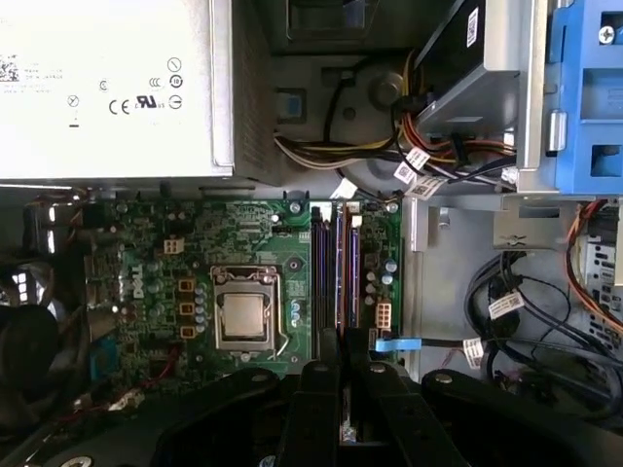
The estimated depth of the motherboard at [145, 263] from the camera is 296 mm.
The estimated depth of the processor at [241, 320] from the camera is 294 mm.
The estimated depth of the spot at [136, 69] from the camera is 143 mm.
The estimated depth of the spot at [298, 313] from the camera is 297 mm.
